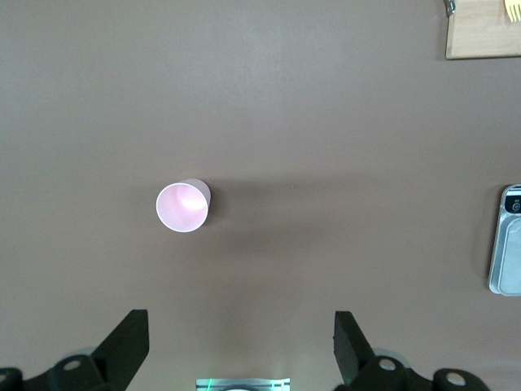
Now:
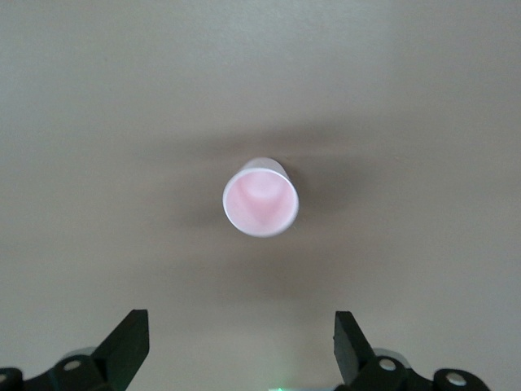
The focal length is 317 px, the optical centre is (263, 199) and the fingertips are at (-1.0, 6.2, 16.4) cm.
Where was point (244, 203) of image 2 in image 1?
[175, 209]
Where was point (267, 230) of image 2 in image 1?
[188, 228]
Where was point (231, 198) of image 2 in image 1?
[164, 203]
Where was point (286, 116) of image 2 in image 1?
[212, 150]
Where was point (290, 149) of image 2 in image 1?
[214, 174]
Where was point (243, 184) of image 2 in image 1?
[174, 194]
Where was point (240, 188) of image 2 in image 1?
[171, 197]
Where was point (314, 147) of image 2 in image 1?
[232, 174]
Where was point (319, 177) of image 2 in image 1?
[233, 196]
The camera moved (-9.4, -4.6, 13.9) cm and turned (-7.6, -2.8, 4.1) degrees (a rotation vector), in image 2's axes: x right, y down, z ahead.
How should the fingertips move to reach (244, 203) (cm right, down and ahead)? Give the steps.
Match in image 1: (175, 209)
Lens distortion: small
With the camera's turn undone = (175, 209) rotated by (7.6, 2.8, -4.1) degrees = (191, 173)
Parallax in x = 191 − 244 = -53 px
Pixels from centre = 191 − 263 = -72 px
Depth = (focal length × move right − pixels from centre × move ahead) ÷ parallax = (317 × (-9.4) − (-72) × 13.9) ÷ (-53) = (-2979.8 − (-1000.8)) ÷ (-53) = -1979 ÷ (-53) = 37.3 cm
Right of the camera = (x − centre x) × depth ÷ focal length = (244 − 263) × 37.3 ÷ 317 = -2.2 cm
Down from the camera = (y − centre y) × depth ÷ focal length = (203 − 199) × 37.3 ÷ 317 = 0.5 cm
Offset = (right, down, depth) − fingertips = (-2.2, 0.5, 37.3) − (-1.0, 6.2, 16.4) = (-1.2, -5.7, 20.9) cm
Would the fingertips close on that exact spot? no
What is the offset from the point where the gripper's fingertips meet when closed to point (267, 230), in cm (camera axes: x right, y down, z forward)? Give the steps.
Match in image 1: (188, 228)
Lens distortion: small
With the camera's turn undone = (188, 228) rotated by (7.6, 2.8, -4.1) degrees = (205, 190)
Parallax in x = 205 − 267 = -62 px
Pixels from centre = 205 − 263 = -58 px
Depth = (focal length × move right − pixels from centre × move ahead) ÷ parallax = (317 × (-9.4) − (-58) × 13.9) ÷ (-62) = (-2979.8 − (-806.2)) ÷ (-62) = -2173.6 ÷ (-62) = 35.1 cm
Right of the camera = (x − centre x) × depth ÷ focal length = (267 − 263) × 35.1 ÷ 317 = 0.4 cm
Down from the camera = (y − centre y) × depth ÷ focal length = (230 − 199) × 35.1 ÷ 317 = 3.4 cm
Offset = (right, down, depth) − fingertips = (0.4, 3.4, 35.1) − (-1.0, 6.2, 16.4) = (1.4, -2.8, 18.7) cm
Would the fingertips close on that exact spot? no
